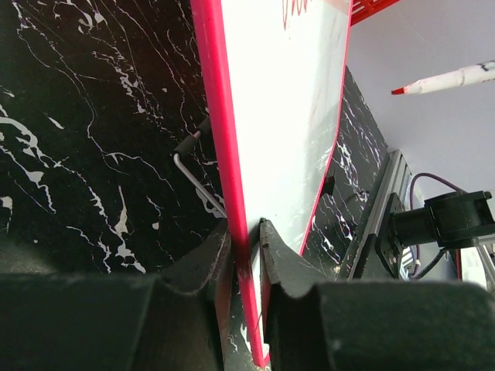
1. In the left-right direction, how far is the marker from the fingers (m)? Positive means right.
0.128
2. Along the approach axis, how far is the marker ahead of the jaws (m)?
0.071
